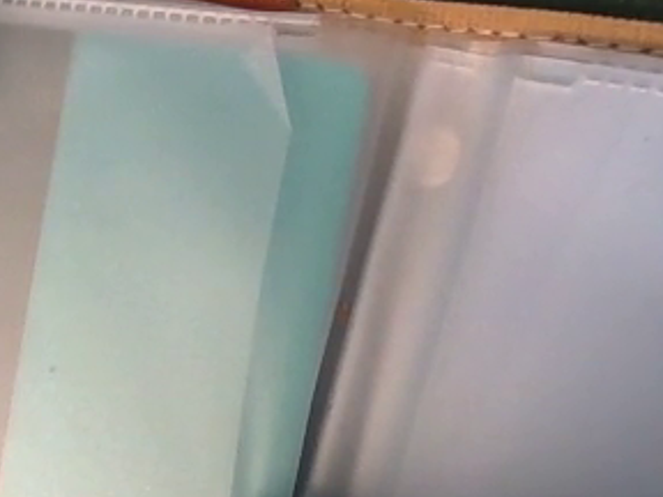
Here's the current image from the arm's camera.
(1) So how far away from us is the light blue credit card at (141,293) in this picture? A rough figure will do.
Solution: 0.10 m
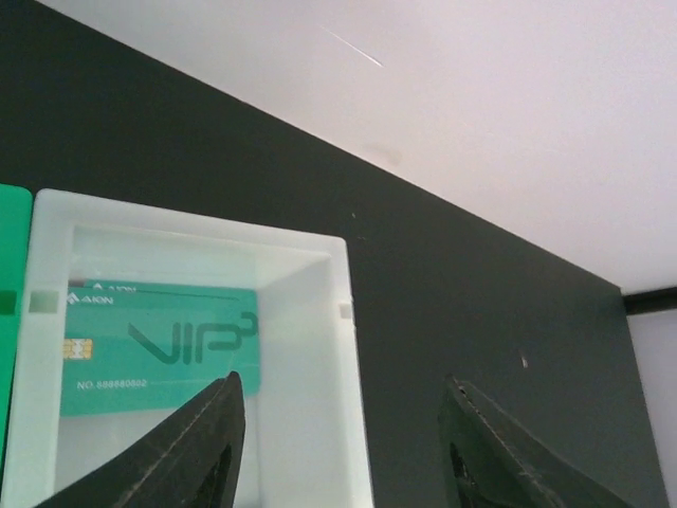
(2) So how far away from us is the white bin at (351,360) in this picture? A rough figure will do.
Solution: 0.18 m
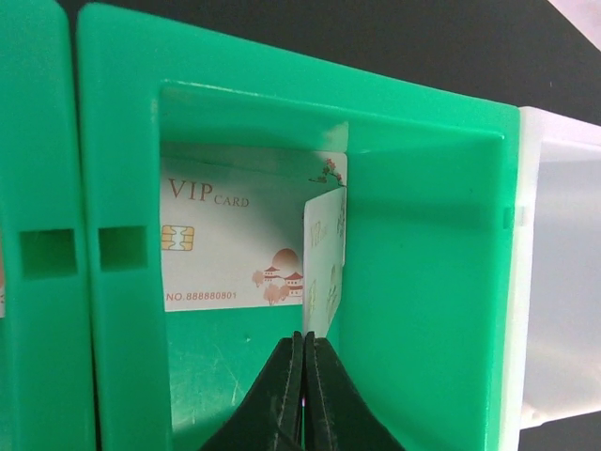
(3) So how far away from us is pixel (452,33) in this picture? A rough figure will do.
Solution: 0.21 m
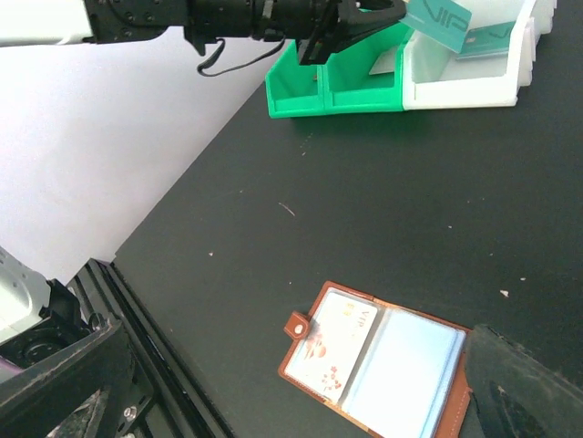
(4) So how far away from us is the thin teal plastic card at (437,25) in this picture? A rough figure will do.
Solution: 0.36 m
